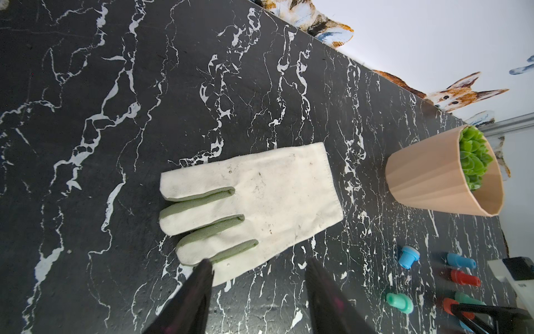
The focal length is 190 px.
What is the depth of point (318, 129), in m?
0.336
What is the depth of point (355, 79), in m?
0.408
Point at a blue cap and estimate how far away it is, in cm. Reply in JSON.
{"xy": [410, 254], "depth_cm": 34.3}
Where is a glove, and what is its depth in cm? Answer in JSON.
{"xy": [256, 202], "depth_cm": 25.2}
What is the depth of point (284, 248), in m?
0.260
